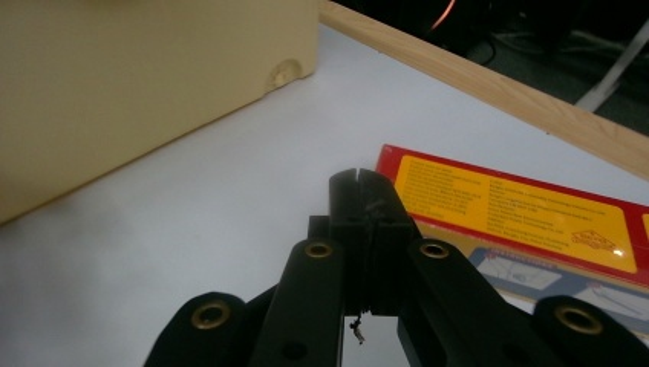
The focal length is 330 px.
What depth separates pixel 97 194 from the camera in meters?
0.256

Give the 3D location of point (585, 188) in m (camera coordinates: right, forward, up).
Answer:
(0.210, 0.265, -0.005)

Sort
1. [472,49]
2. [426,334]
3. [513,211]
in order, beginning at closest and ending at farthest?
1. [426,334]
2. [513,211]
3. [472,49]

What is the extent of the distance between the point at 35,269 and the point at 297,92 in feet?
0.833

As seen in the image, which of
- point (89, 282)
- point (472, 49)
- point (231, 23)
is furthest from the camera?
point (472, 49)

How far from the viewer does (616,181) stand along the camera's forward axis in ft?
0.885

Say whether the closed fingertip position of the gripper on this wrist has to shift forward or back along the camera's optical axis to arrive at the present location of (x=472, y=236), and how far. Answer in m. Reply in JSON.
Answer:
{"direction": "forward", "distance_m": 0.062}

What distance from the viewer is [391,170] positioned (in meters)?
0.201

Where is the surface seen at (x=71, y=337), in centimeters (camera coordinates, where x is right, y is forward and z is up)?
(-14.6, 19.1, -8.9)

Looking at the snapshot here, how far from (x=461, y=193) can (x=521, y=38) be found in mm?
1968

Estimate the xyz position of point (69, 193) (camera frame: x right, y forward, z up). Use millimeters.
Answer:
(-198, 257, -8)

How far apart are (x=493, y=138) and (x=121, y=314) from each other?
12.47 inches

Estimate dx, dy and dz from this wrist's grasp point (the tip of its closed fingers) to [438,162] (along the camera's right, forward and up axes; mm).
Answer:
(62, 92, 19)

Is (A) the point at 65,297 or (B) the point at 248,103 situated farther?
(B) the point at 248,103

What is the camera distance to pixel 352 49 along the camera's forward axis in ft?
1.300

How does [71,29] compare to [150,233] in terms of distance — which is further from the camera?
[150,233]

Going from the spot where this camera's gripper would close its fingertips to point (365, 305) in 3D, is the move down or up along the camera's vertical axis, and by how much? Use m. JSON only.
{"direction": "down", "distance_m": 0.024}

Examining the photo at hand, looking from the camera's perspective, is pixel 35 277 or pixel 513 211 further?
pixel 35 277

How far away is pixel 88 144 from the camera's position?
0.239 m

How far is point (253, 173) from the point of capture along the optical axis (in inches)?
10.71

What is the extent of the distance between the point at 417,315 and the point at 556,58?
2016 millimetres

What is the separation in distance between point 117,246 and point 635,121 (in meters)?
1.846

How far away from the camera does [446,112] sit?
32.2cm

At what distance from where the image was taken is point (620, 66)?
1.324 m

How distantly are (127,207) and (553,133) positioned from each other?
1.275ft

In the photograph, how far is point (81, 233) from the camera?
234 mm

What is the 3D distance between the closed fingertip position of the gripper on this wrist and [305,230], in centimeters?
13.0
